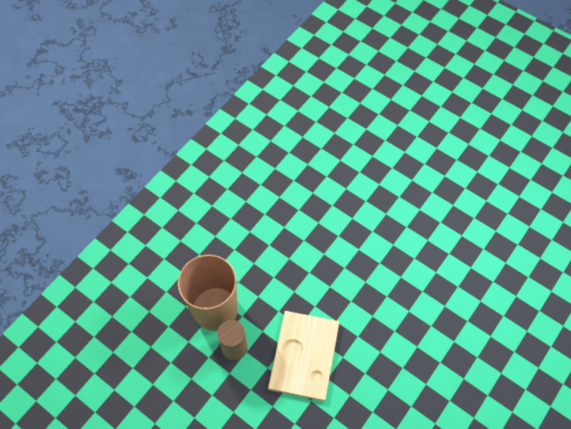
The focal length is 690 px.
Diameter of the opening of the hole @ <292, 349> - 3.5 cm
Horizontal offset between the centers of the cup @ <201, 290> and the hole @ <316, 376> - 20.8 cm
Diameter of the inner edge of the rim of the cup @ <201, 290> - 8.7 cm
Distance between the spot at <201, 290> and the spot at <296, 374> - 21.8 cm
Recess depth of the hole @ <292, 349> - 0.6 cm
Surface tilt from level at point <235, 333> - 0 deg
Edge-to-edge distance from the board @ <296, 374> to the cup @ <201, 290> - 8.0 cm
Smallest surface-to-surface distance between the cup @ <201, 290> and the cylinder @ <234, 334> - 1.1 cm
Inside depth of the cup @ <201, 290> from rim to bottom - 12.4 cm
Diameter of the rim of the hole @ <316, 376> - 1.9 cm
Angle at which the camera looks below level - 63 deg
